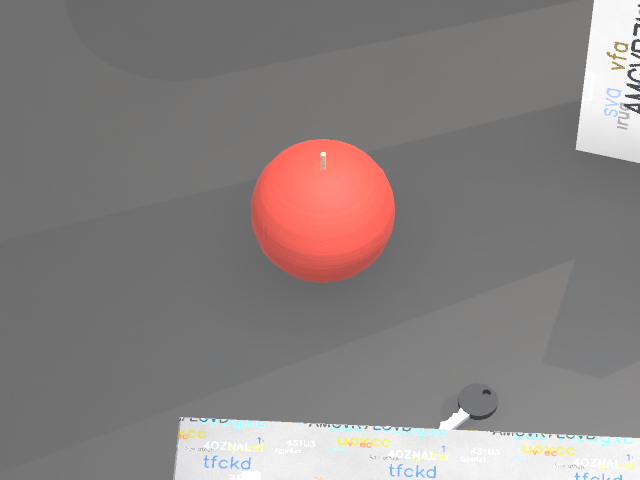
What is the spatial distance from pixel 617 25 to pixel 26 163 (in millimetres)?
302

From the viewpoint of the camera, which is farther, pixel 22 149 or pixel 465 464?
pixel 22 149

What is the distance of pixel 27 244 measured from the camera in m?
1.286

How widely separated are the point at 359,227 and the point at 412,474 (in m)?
0.153

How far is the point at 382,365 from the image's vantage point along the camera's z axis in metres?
1.242

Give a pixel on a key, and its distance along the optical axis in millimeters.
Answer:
[473, 405], 1224 millimeters

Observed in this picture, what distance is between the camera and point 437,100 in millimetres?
1345

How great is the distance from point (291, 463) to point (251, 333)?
0.455 ft

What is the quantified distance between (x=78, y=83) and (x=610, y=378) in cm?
31.8

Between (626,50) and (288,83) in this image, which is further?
(288,83)

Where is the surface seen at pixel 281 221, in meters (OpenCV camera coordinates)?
(-0.018, -0.009, 1.232)

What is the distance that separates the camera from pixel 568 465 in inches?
44.33

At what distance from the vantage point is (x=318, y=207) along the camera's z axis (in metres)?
1.226

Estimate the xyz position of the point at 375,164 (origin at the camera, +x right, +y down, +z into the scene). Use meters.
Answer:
(0.026, -0.036, 1.251)

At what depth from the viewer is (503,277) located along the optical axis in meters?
1.275

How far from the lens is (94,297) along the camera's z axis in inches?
49.85

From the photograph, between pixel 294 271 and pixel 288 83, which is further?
pixel 288 83

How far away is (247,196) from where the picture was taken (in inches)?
51.40
